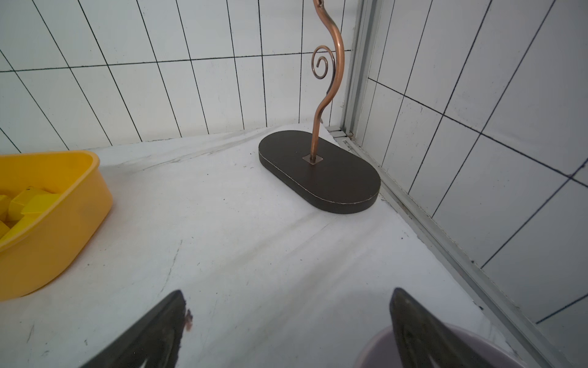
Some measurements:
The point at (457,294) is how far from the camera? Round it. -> 19 cm.
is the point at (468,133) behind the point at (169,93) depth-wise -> Nope.
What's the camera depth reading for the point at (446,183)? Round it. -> 29 cm.
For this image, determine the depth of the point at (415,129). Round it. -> 33 cm.
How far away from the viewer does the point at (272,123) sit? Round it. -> 48 cm.
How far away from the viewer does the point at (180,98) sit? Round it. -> 41 cm.
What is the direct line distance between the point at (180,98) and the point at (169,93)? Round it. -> 2 cm.
